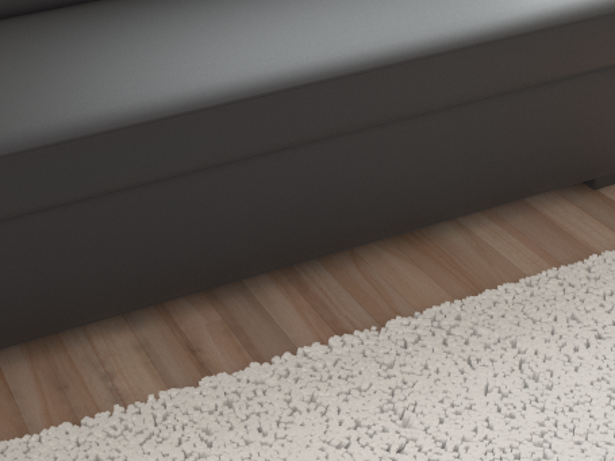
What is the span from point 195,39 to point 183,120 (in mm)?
286

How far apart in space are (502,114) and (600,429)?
710 millimetres

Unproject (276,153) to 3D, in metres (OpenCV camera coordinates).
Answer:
(-0.06, -0.15, 2.24)

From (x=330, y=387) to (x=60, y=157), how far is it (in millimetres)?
609

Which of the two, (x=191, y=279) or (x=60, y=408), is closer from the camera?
(x=60, y=408)

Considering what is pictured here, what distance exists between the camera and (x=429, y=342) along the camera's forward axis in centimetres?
220

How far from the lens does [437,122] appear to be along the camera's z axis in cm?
238

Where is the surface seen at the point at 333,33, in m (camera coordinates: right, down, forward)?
(0.05, -0.39, 2.32)

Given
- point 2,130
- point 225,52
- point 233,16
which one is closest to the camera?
point 2,130

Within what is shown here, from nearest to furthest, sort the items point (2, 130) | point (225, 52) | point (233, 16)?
1. point (2, 130)
2. point (225, 52)
3. point (233, 16)

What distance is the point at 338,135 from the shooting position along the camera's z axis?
7.53ft

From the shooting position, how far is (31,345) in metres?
2.27

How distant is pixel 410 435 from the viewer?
6.55 ft

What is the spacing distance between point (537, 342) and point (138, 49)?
91 centimetres

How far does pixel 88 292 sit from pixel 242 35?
0.58 m

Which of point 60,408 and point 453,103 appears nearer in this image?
point 60,408

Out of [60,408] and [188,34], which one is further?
[188,34]

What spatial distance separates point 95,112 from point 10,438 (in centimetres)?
57

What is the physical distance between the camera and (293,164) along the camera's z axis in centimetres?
227

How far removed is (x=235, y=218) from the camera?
2.26 meters

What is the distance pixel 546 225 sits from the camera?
8.57 feet

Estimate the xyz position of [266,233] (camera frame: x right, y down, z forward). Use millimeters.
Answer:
(-79, 4, 2311)

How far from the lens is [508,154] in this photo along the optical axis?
8.22 feet
